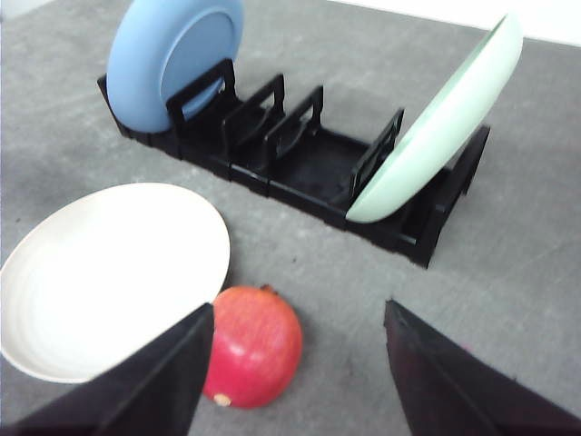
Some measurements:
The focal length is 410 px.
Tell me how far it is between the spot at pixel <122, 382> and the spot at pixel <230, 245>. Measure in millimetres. 316 millimetres
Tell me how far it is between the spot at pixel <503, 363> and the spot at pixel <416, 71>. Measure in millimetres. 409 millimetres
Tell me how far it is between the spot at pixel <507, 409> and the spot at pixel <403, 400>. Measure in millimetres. 41 millimetres
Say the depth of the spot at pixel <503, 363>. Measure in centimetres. 30.8 centimetres
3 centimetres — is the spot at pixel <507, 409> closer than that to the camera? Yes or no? No
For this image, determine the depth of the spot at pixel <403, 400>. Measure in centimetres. 10.8 centimetres
